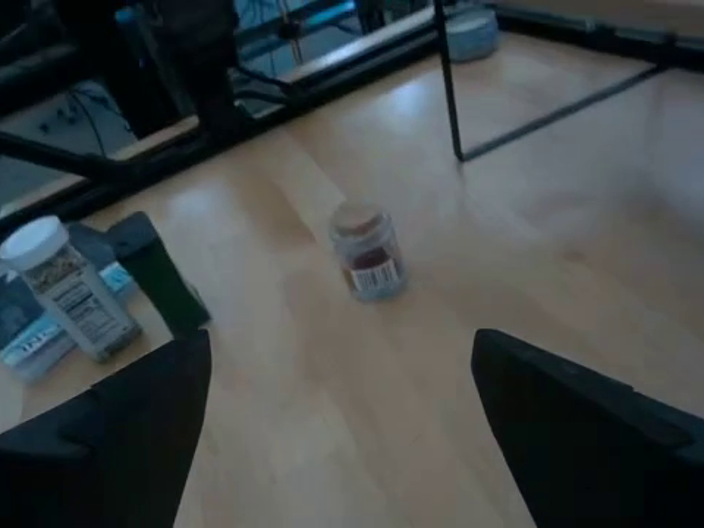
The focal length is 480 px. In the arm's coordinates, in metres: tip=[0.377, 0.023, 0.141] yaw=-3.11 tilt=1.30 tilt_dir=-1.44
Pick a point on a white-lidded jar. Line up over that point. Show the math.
White-lidded jar: at (38, 254)
Where the gripper would land: below the image
Offset right in the image ≈ -0.202 m
Offset up in the image ≈ 0.174 m
Image right, in the arm's axes = (cos(yaw), sin(yaw)) = (cos(-3.11), sin(-3.11)) = (-1.000, -0.032)
Image up, in the arm's axes = (-sin(yaw), cos(yaw)) = (0.032, -1.000)
Move = offset right × image right + offset up × image up = -0.202 × (-1.000, -0.032) + 0.174 × (0.032, -1.000) = (0.208, -0.168) m
New position = tip + move = (0.377, 0.023) + (0.208, -0.168) = (0.585, -0.145) m
Distance to move = √(0.208² + (-0.168)²) = 0.267 m
Already lined up (within 0.02 m)? 0.267 ≥ 0.02, so no
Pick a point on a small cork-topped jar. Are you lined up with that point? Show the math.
Small cork-topped jar: at (361, 225)
Where the gripper would land: below the image
Offset right in the image ≈ 0.002 m
Offset up in the image ≈ 0.169 m
Image right, in the arm's axes = (cos(yaw), sin(yaw)) = (cos(-3.11), sin(-3.11)) = (-1.000, -0.032)
Image up, in the arm's axes = (-sin(yaw), cos(yaw)) = (0.032, -1.000)
Move = offset right × image right + offset up × image up = 0.002 × (-1.000, -0.032) + 0.169 × (0.032, -1.000) = (0.003, -0.169) m
New position = tip + move = (0.377, 0.023) + (0.003, -0.169) = (0.380, -0.146) m
Distance to move = √(0.003² + (-0.169)²) = 0.169 m
Lined up (within 0.02 m)? 0.169 ≥ 0.02, so no
